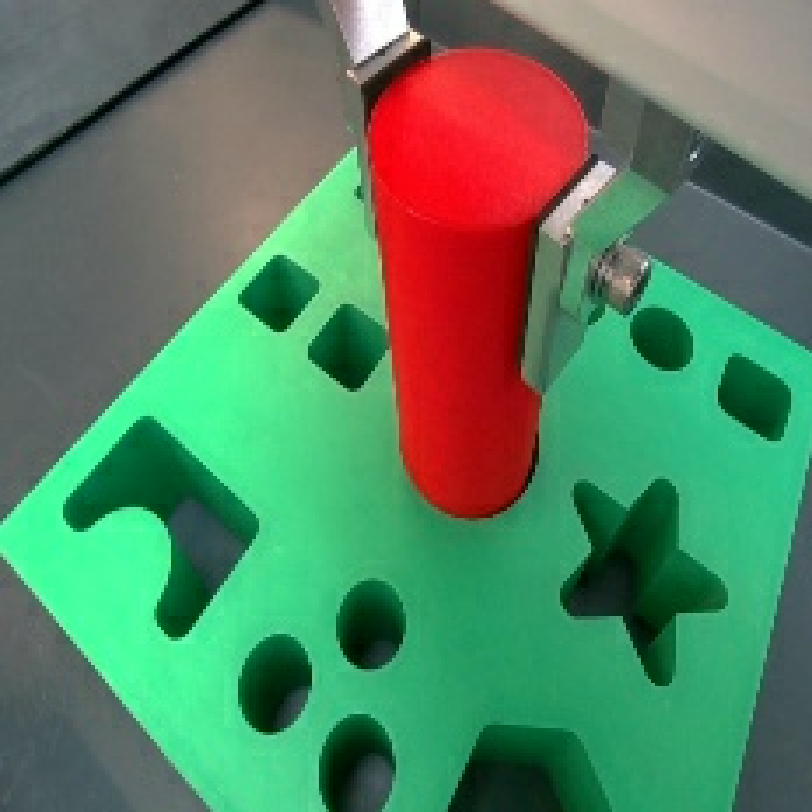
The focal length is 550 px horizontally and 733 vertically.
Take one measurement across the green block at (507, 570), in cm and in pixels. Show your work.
Physical size ≈ 24.1 cm
Edges: (90, 431), (764, 656)
Size in the image = √((764 − 90)² + (656 − 431)²) = 711 px
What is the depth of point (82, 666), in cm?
20.9
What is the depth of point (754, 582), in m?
0.18
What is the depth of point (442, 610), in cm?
17.7
